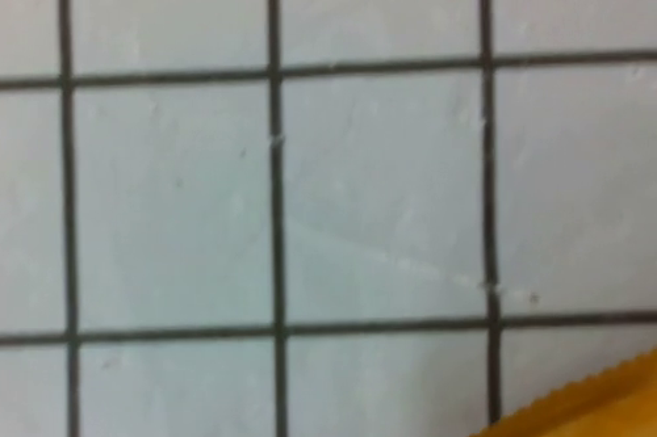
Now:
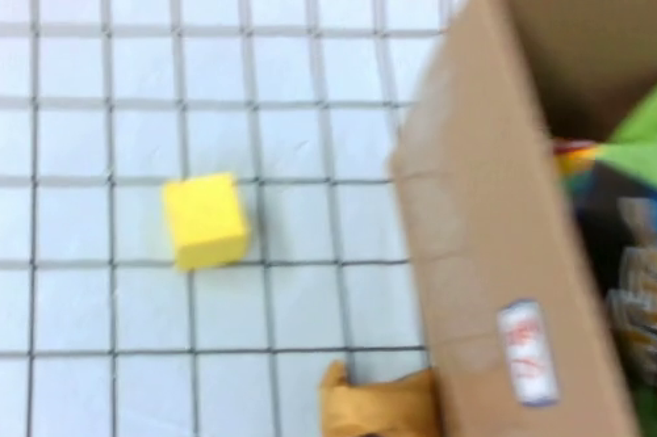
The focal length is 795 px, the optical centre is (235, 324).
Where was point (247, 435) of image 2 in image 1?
[626, 288]
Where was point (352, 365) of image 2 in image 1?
out of view
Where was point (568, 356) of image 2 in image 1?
out of view
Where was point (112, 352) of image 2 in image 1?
[266, 76]
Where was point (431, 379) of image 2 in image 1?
out of view
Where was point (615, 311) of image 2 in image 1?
out of view
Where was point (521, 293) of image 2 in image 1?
out of view
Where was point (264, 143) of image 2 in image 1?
out of view
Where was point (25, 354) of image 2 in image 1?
[48, 89]
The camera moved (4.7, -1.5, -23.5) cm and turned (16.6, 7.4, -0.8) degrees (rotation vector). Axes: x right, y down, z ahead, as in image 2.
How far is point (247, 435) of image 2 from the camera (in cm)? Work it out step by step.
Same point in image 1: (626, 288)
Lens distortion: small
Corrected for the turn = (626, 288) rotated by (-16.6, -7.4, 0.8) degrees = (513, 523)
Shift in x = 513 - 247 = 266 px
Pixels from centre = 513 - 235 = 278 px
Depth = (focal length * move right - pixels from centre * move ahead) / shift = (795 * 4.7 - 278 * (-23.5)) / 266 = (3736.5 - (-6533)) / 266 = 10269.5 / 266 = 38.6 cm
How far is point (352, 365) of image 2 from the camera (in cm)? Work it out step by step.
Same point in image 1: out of view, so can't triangulate
Depth ~ 40.7 cm
